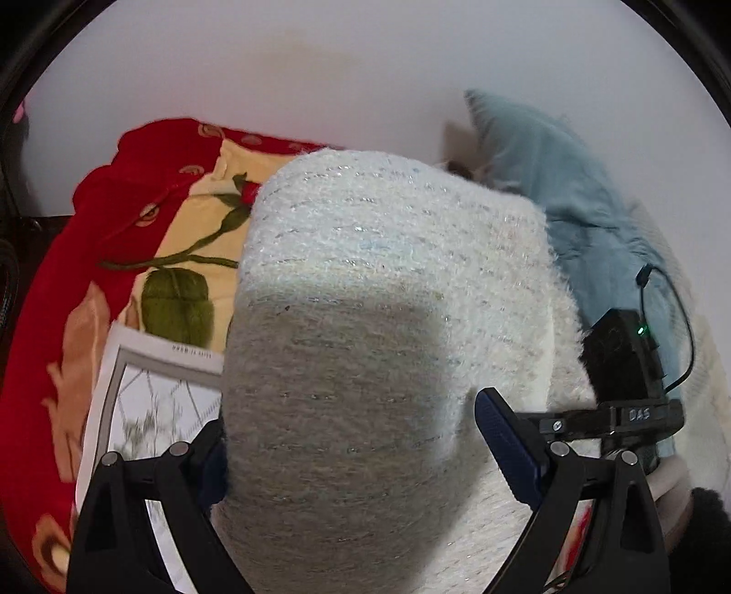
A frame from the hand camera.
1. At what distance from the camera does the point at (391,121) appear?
63.3 centimetres
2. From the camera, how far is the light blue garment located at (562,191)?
45.2 centimetres
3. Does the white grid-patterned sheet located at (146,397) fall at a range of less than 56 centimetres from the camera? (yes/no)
yes
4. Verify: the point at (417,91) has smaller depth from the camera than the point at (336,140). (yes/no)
yes
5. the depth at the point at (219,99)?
50.6 centimetres
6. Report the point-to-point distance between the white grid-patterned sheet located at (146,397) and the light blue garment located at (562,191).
80.9 centimetres
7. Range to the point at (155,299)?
33.2 centimetres
